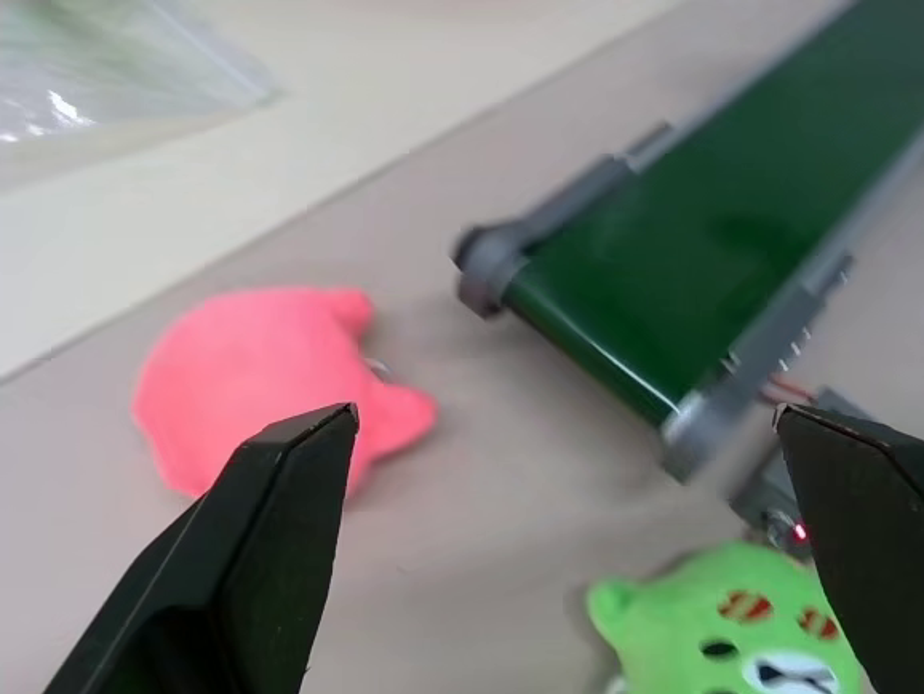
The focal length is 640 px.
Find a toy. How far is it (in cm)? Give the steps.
Location: (253, 358)
Endpoints: (136, 396), (399, 385)
Apparent size = √((399 - 136)² + (396 - 385)²) = 263 px
True size ≈ 8.7 cm
Depth = focal length × true size / apparent size = 640 × 8.7 / 263 = 21.2 cm
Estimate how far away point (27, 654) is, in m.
0.200
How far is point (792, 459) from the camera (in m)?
0.100
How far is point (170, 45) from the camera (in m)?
0.366
